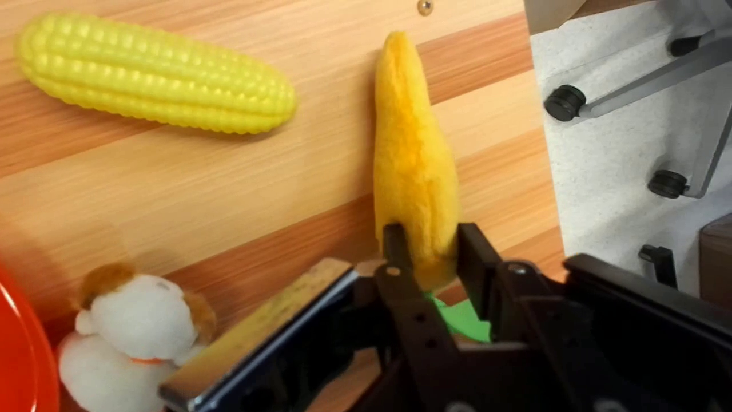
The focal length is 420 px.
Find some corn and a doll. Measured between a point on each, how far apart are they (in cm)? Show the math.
Corn: at (154, 74), depth ≈ 14.1 cm
Doll: at (143, 314), depth ≈ 15.3 cm
Gap in the image plane ≈ 8.4 cm
Depth gap = 15.3 − 14.1 = 1.2 cm
Straight-line distance = √(gap in the image plane² + depth gap²) = √(8.4² + 1.2²) = 8.5 cm
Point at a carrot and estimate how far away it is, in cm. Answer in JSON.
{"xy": [414, 154], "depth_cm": 16.2}
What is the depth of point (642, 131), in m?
0.94
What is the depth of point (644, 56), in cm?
89.6
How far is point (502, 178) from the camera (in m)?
0.22
